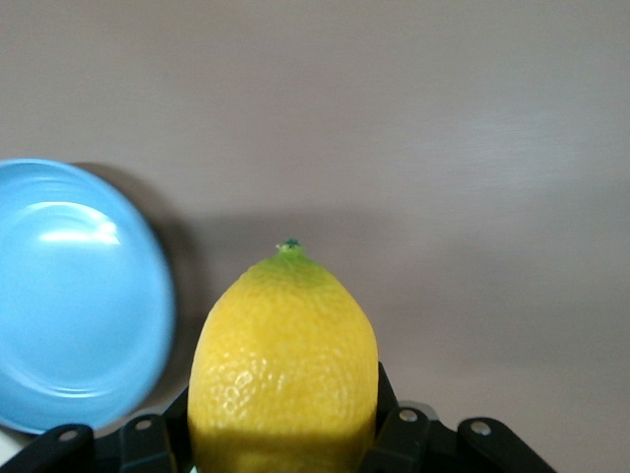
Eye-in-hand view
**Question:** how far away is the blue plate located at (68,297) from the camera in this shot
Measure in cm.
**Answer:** 27.6cm

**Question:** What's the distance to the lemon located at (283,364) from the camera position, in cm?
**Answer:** 10.8cm

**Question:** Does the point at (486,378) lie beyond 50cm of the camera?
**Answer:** nope

